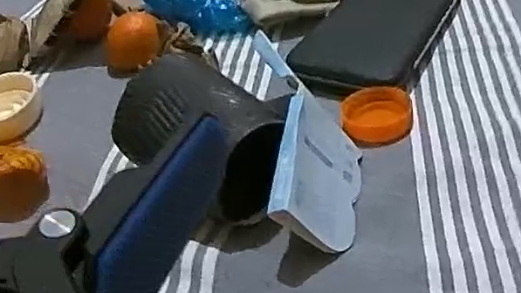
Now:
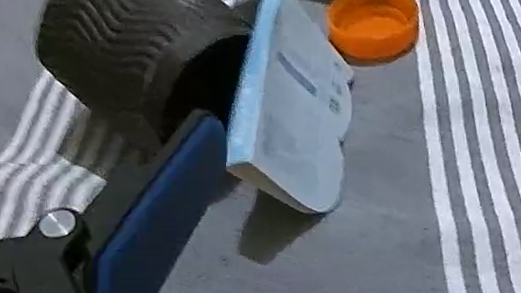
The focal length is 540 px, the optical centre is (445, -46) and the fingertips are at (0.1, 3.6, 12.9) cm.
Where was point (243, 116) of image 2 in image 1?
[281, 178]
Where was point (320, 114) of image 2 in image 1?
[337, 181]
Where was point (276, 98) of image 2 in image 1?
[304, 168]
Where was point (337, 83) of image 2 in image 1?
[349, 160]
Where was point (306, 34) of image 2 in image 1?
[324, 124]
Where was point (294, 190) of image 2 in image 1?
[319, 233]
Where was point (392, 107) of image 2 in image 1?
[392, 176]
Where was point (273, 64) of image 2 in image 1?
[301, 144]
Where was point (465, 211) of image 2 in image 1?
[446, 249]
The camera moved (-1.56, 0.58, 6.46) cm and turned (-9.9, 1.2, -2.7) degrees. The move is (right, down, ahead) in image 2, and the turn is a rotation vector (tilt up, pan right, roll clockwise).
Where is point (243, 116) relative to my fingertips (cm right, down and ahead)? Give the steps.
In image 1: (281, 178)
Lens distortion: too large to triangulate
Depth ≈ 14.0 cm
Right of the camera ≈ -5.7 cm
Down from the camera ≈ 4.6 cm
From the fingertips = (right, down, depth) - fingertips = (-5.7, 4.6, 14.0) - (0.1, 3.6, 12.9) = (-5.8, 1.0, 1.1) cm
If I closed now, would that point be between the fingertips? no
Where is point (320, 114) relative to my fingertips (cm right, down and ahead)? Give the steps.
In image 1: (337, 181)
Lens distortion: too large to triangulate
Depth ≈ 17.5 cm
Right of the camera ≈ -4.3 cm
Down from the camera ≈ 5.5 cm
From the fingertips = (right, down, depth) - fingertips = (-4.3, 5.5, 17.5) - (0.1, 3.6, 12.9) = (-4.4, 1.9, 4.6) cm
If I closed now, would that point be between the fingertips? no
